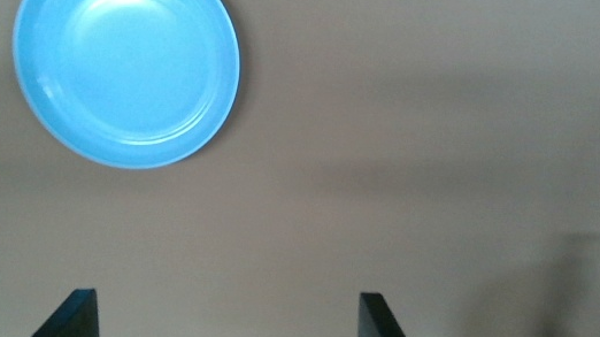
What is the remaining forward travel for the fingers to reach the blue plate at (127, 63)? (Unit: cm)
=> 26.5 cm
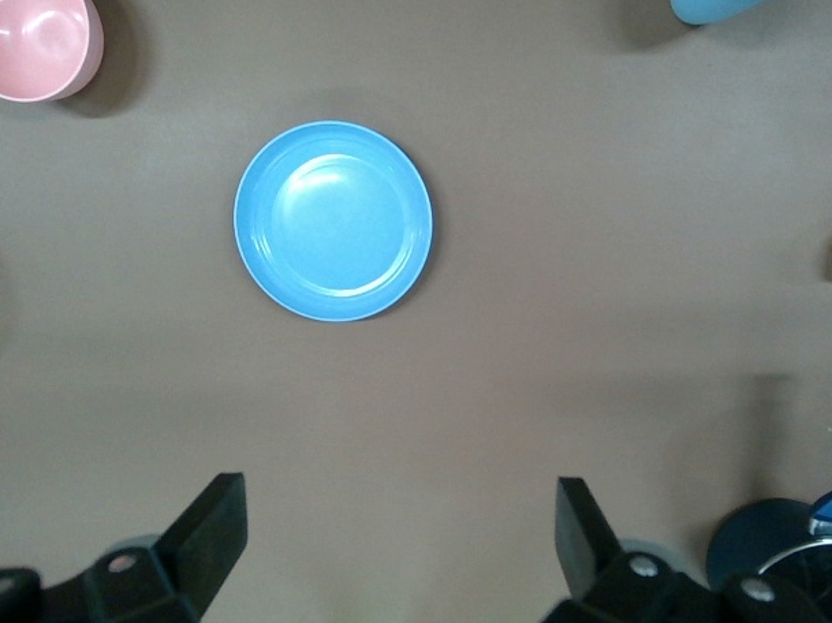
What is the remaining forward travel for the fingers to reach the blue plate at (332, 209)? (Unit: cm)
=> 39.8 cm
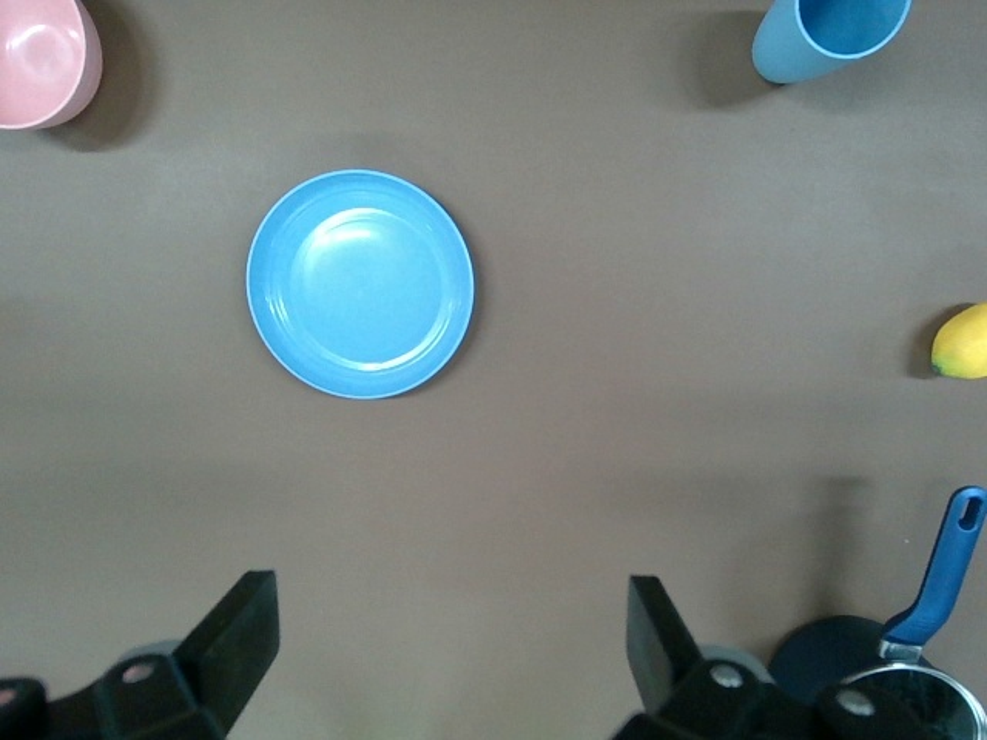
What is the remaining forward travel for the fingers to reach the blue plate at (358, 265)? (Unit: cm)
=> 39.2 cm
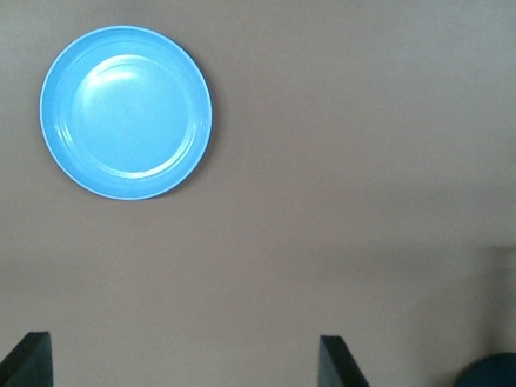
What is the remaining forward travel for the fingers to reach the blue plate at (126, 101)? (Unit: cm)
=> 39.4 cm
